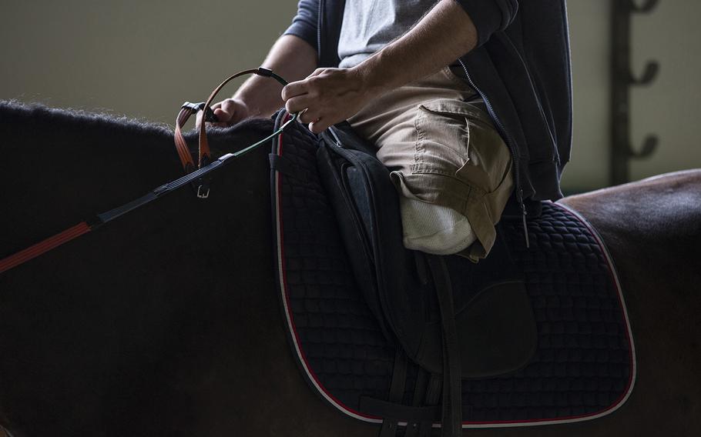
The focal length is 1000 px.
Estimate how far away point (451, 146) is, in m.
1.813
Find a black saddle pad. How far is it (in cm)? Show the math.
Location: (367, 355)
Opposite edges: (277, 263), (632, 361)
Apparent size = sqrt((632 - 277)^2 + (361 - 263)^2) = 368 px
Physical size: about 66.5 cm
Depth = focal length * physical size / apparent size = 1000 * 66.5 / 368 = 180.7 cm
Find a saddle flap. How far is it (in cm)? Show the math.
Location: (372, 236)
Opposite edges: (335, 144), (410, 350)
Apparent size = sqrt((410 - 335)^2 + (350 - 144)^2) = 219 px
Physical size: about 38.0 cm
Depth = focal length * physical size / apparent size = 1000 * 38.0 / 219 = 173.5 cm
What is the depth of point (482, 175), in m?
1.786
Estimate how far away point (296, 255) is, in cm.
170.8
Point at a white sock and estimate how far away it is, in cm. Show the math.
Location: (434, 228)
Opposite edges: (401, 215), (472, 242)
Apparent size = sqrt((472 - 401)^2 + (242 - 215)^2) = 76 px
Physical size: about 13.2 cm
Depth = focal length * physical size / apparent size = 1000 * 13.2 / 76 = 173.7 cm
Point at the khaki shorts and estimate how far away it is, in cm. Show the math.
Location: (442, 150)
Opposite edges: (393, 90), (499, 218)
Apparent size = sqrt((499 - 393)^2 + (218 - 90)^2) = 166 px
Physical size: about 30.6 cm
Depth = focal length * physical size / apparent size = 1000 * 30.6 / 166 = 184.3 cm
